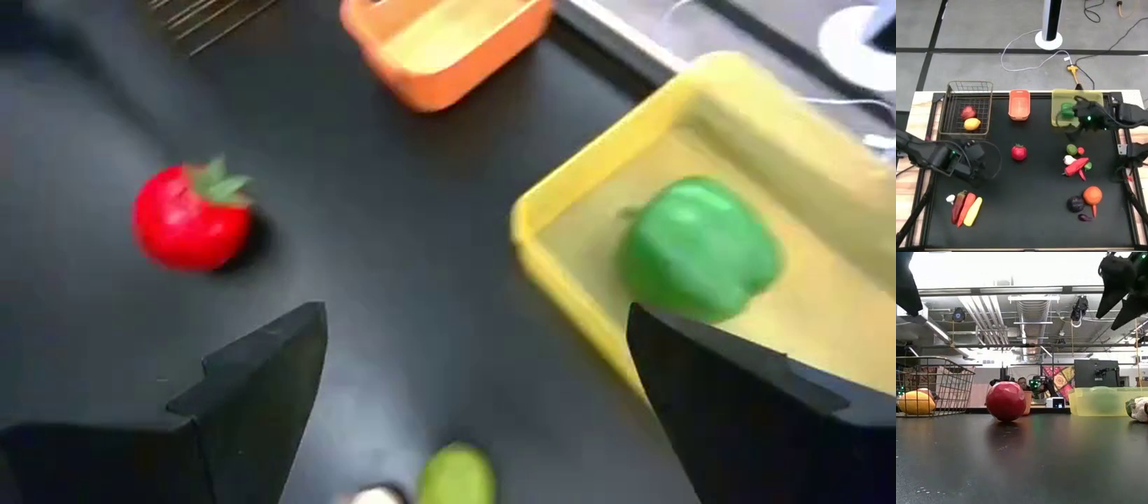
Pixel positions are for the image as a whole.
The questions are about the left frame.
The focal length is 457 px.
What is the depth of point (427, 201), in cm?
33.9
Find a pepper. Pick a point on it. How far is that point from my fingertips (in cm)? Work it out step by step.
Where the fingertips would meet: at (490, 326), depth ≈ 10.9 cm
Pepper: at (699, 264), depth ≈ 24.2 cm
Ahead = object depth − fingertip depth = 24.2 − 10.9 = 13.3 cm
Right of the fingertips ≈ 12.5 cm
Down from the fingertips ≈ -1.1 cm
Total distance = √(ahead² + right² + down²) = √(13.3² + 12.5² + (-1.1)²) = 18.3 cm
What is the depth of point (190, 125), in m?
0.379
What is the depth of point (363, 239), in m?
0.332
